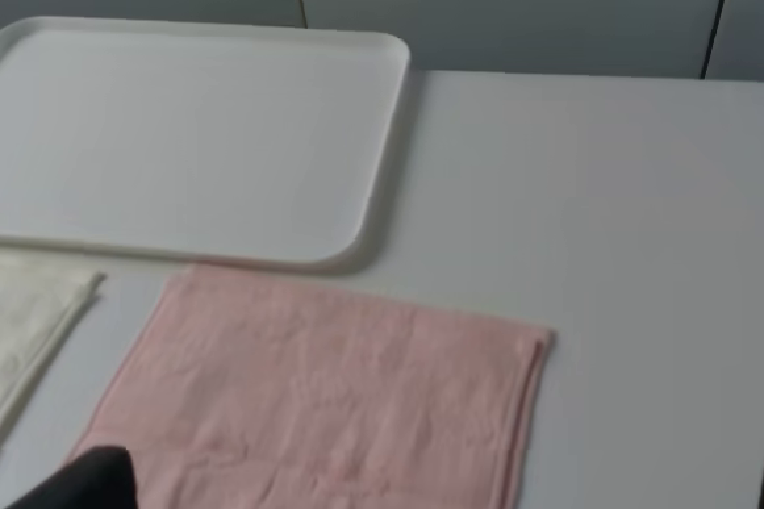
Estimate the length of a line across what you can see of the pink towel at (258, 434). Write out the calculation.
Real span ≈ 24.1 cm
Endpoints: (100, 405), (517, 482)
Apparent span = sqrt((517 - 100)^2 + (482 - 405)^2) = 424 px
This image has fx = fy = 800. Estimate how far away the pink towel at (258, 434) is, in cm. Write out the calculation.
Distance = focal length * real span / apparent span = 800 * 24.1 / 424 = 45.5 cm
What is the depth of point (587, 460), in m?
0.439
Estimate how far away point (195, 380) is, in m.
0.473
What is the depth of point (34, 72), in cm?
65.4
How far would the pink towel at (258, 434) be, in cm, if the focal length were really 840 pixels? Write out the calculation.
Distance = focal length * real span / apparent span = 840 * 24.1 / 424 = 47.7 cm
